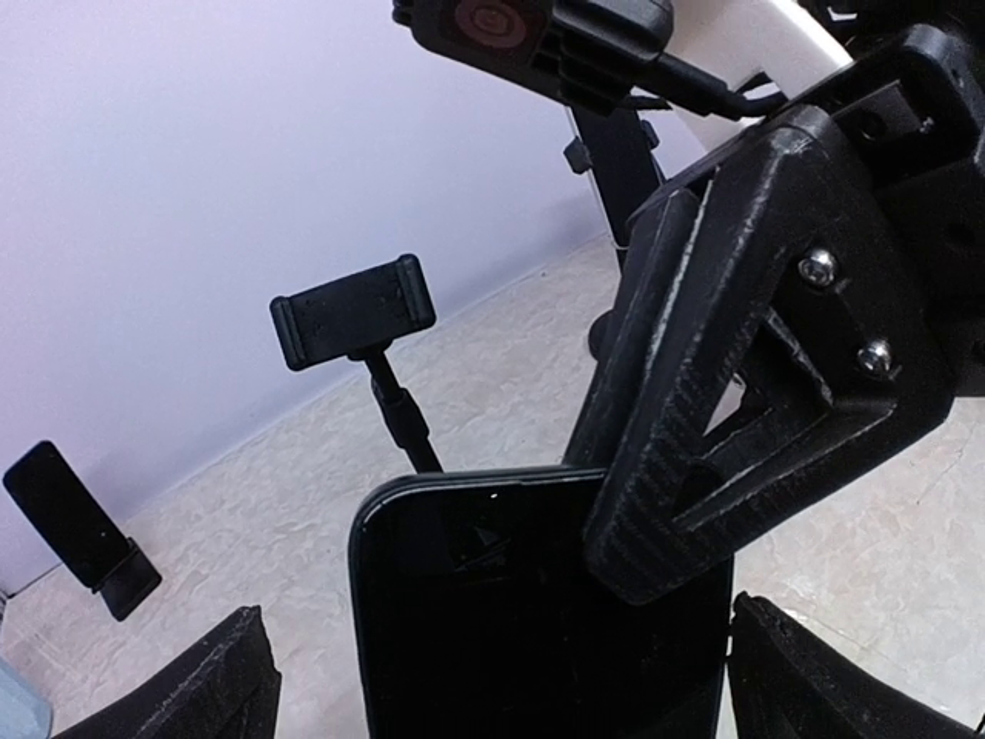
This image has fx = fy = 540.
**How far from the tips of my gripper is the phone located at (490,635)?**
The phone located at (490,635) is located 0.5 in from the end effector's fingertips.

